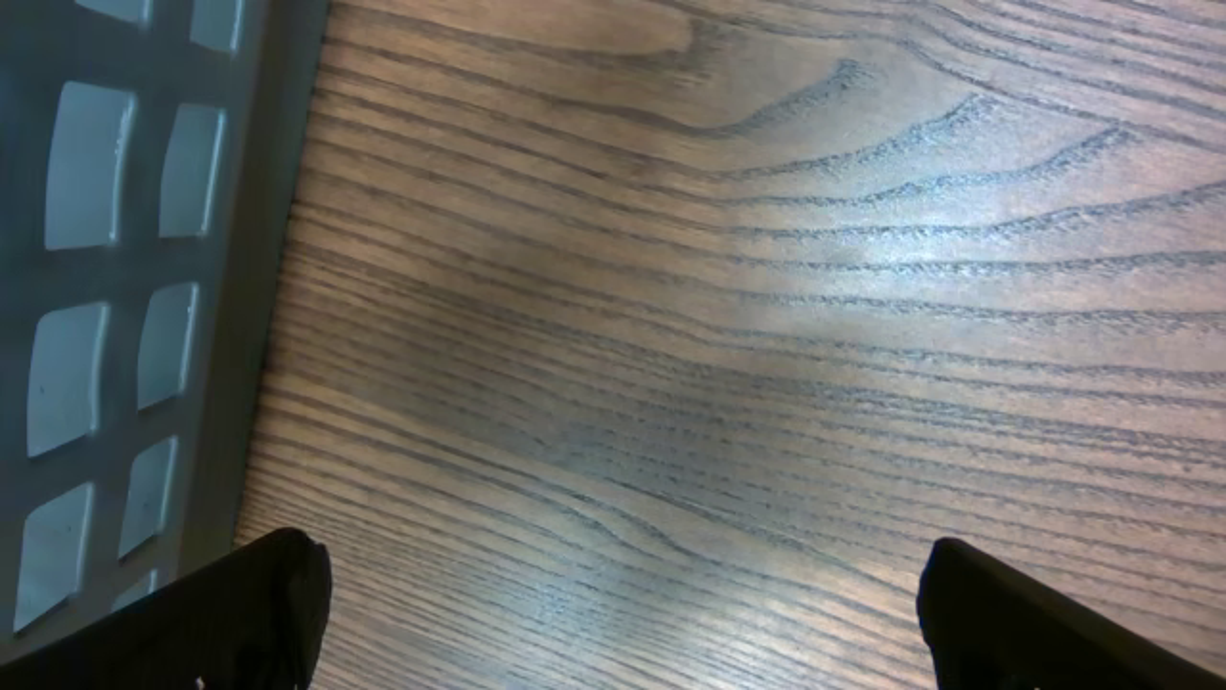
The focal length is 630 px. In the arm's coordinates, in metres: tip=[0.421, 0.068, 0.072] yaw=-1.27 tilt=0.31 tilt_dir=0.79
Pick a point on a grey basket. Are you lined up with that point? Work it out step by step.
Grey basket: at (156, 87)
Going straight down, the gripper lands at: (654, 420)
Offset right in the image: about -0.079 m
Offset up in the image: about 0.075 m
Image right, in the arm's axes = (cos(yaw), sin(yaw)) = (cos(-1.27), sin(-1.27)) = (0.296, -0.955)
Image up, in the arm's axes = (-sin(yaw), cos(yaw)) = (0.955, 0.296)
Move = offset right * image right + offset up * image up = -0.079 * (0.296, -0.955) + 0.075 * (0.955, 0.296) = (0.048, 0.098) m
Target = tip + move = (0.421, 0.068) + (0.048, 0.098) = (0.469, 0.166) m
Length of the move = sqrt(0.048^2 + 0.098^2) = 0.109 m
Lined up (within 0.02 m)? 0.109 >= 0.02, so no
